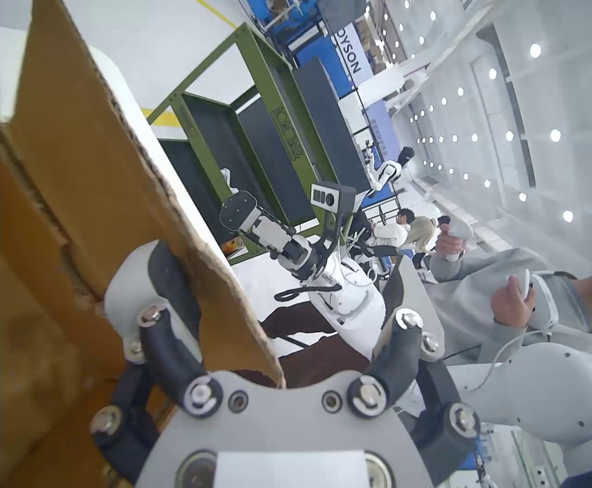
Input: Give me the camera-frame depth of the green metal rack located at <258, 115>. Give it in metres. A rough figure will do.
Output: approximately 1.08 m
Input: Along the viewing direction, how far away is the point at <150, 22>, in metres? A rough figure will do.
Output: approximately 1.41 m
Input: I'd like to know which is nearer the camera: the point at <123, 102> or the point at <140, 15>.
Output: the point at <123, 102>
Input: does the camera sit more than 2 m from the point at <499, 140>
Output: yes
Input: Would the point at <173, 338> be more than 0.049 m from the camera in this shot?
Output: yes
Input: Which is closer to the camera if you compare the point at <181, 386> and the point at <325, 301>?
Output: the point at <181, 386>
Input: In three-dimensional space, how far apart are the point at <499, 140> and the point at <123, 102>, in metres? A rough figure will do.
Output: approximately 5.21 m
